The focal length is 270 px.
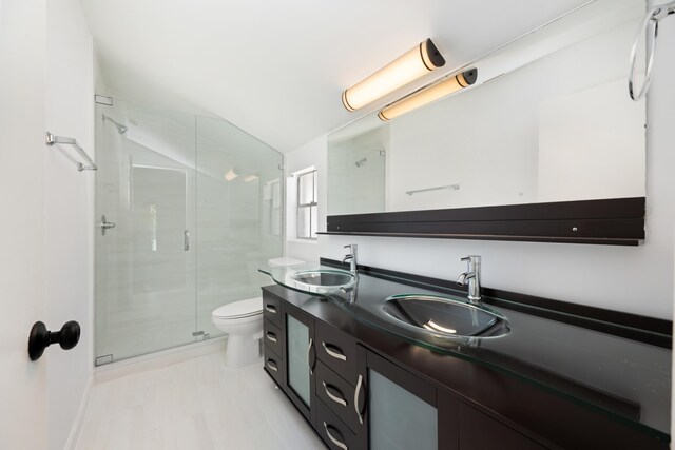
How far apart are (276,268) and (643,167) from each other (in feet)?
6.78

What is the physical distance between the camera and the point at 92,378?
6.58ft

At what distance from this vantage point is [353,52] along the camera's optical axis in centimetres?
145

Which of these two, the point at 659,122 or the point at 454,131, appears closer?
the point at 659,122

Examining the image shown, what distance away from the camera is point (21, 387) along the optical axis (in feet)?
1.67

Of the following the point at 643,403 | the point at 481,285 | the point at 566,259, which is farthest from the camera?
the point at 481,285

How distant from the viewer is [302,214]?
2.75m

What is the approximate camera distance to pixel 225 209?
279 cm

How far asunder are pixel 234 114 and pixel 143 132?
31.7 inches

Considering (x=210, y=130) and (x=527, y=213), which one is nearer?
(x=527, y=213)

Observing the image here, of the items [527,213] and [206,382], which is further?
[206,382]

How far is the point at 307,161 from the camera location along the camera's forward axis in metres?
2.57

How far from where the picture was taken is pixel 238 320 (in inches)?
84.9

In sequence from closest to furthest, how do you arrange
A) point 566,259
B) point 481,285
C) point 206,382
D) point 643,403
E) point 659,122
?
point 643,403 < point 659,122 < point 566,259 < point 481,285 < point 206,382

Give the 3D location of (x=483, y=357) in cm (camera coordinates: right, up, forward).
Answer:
(40, -36, 72)

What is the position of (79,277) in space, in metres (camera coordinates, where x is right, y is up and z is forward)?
(-1.59, -0.32, 1.64)

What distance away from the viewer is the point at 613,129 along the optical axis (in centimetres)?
90

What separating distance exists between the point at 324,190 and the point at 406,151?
91 cm

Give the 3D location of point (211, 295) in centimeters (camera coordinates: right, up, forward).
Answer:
(-129, -72, 272)

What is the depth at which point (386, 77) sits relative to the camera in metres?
1.39

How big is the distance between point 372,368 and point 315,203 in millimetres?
1690

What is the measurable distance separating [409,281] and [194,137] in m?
2.44

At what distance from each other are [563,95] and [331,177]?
1535 millimetres
